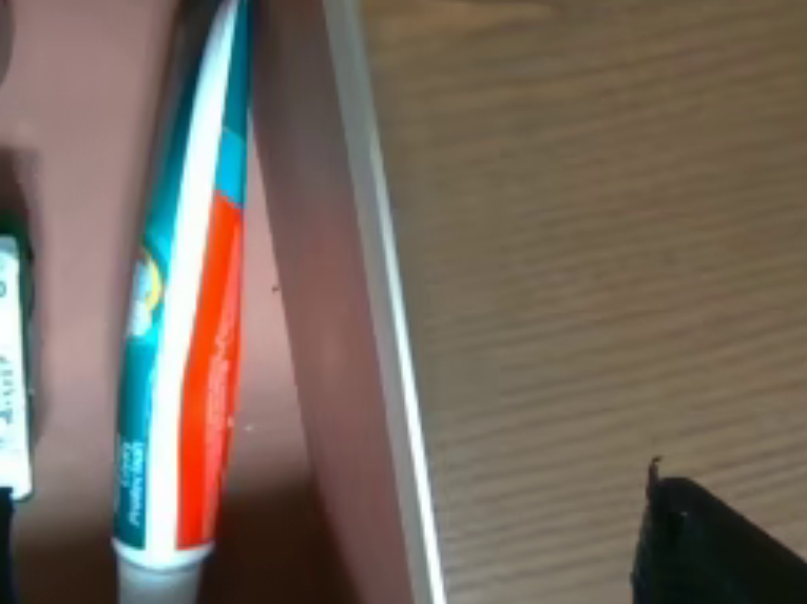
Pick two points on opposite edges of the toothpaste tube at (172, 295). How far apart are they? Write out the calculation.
True size ≈ 2.1 cm
Edges: (134, 291), (238, 303)
Apparent size = √((238 - 134)² + (303 - 291)²) = 105 px
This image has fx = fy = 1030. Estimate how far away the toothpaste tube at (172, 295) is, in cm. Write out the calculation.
Distance from the camera = focal length · true size / apparent size = 1030 · 2.1 / 105 = 20.6 cm
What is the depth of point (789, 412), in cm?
26.6
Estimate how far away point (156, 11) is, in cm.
22.4
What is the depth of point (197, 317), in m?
0.204
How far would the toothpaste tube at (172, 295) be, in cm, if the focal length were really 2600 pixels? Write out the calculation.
Distance from the camera = focal length · true size / apparent size = 2600 · 2.1 / 105 = 52.0 cm
